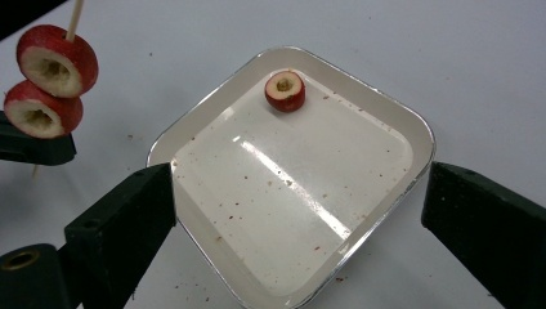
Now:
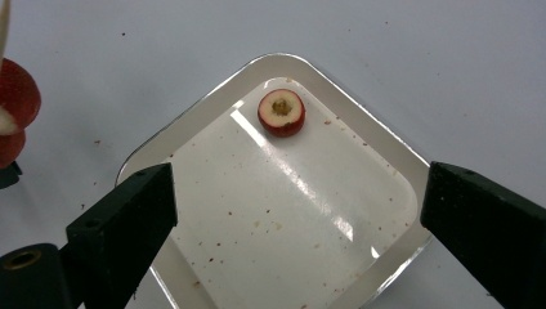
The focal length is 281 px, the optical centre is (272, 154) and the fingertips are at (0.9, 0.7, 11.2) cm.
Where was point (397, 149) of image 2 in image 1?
[390, 109]
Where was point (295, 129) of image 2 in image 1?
[297, 103]
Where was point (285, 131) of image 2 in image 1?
[288, 105]
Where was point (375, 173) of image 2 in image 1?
[372, 131]
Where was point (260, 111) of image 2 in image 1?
[266, 89]
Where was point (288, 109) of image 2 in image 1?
[290, 85]
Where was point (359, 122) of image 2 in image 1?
[354, 93]
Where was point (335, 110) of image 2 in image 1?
[332, 87]
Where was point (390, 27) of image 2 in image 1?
[373, 21]
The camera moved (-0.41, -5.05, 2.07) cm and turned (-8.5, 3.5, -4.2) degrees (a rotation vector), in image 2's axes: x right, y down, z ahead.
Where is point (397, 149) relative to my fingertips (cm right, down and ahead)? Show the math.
Match in image 1: (390, 109)
Lens distortion: small
With the camera's turn undone = (390, 109) rotated by (8.5, -3.5, 4.2) degrees = (378, 75)
Parallax in y = 75 - 149 = -74 px
Pixels from centre = 75 - 154 = -79 px
Depth = (focal length * move down - pixels from centre * move ahead) / parallax = (281 * (-5.05) - (-79) * 2.07) / (-74) = (-1419.05 - (-163.53)) / (-74) = -1255.52 / (-74) = 17.0 cm
Right of the camera = (x - centre x) * depth / focal length = (397 - 272) * 17.0 / 281 = 7.6 cm
Down from the camera = (y - centre y) * depth / focal length = (149 - 154) * 17.0 / 281 = -0.3 cm
From the fingertips = (right, down, depth) - fingertips = (7.6, -0.3, 17.0) - (0.9, 0.7, 11.2) = (6.7, -1.0, 5.8) cm
Is that point where the fingertips would close? no
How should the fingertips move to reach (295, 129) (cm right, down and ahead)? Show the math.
Match in image 1: (297, 103)
Lens distortion: small
With the camera's turn undone = (297, 103) rotated by (8.5, -3.5, 4.2) degrees = (286, 60)
Parallax in y = 60 - 129 = -69 px
Pixels from centre = 60 - 154 = -94 px
Depth = (focal length * move down - pixels from centre * move ahead) / parallax = (281 * (-5.05) - (-94) * 2.07) / (-69) = (-1419.05 - (-194.58)) / (-69) = -1224.47 / (-69) = 17.7 cm
Right of the camera = (x - centre x) * depth / focal length = (295 - 272) * 17.7 / 281 = 1.4 cm
Down from the camera = (y - centre y) * depth / focal length = (129 - 154) * 17.7 / 281 = -1.6 cm
From the fingertips = (right, down, depth) - fingertips = (1.4, -1.6, 17.7) - (0.9, 0.7, 11.2) = (0.5, -2.3, 6.5) cm
Is that point where the fingertips would close? no
